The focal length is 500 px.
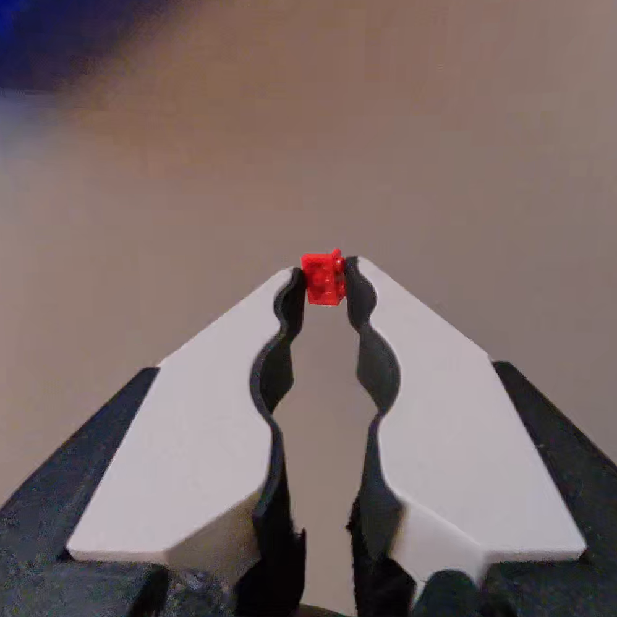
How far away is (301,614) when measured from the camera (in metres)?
0.235

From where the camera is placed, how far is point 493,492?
7.0cm

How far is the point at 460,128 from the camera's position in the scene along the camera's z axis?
17.9 centimetres

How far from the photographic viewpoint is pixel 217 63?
18.6 centimetres

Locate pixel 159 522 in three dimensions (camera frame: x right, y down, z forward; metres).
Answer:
(-0.020, 0.029, 0.067)

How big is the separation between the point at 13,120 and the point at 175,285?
8.9 centimetres

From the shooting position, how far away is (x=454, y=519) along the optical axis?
6.6 centimetres

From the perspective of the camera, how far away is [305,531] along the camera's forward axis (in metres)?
0.226

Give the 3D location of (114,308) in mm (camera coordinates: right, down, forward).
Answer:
(-82, 0, 214)

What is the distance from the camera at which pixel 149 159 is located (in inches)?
7.77

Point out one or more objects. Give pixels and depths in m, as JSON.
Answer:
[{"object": "table", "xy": [564, 114], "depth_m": 0.173}]

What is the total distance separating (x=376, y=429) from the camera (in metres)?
0.080
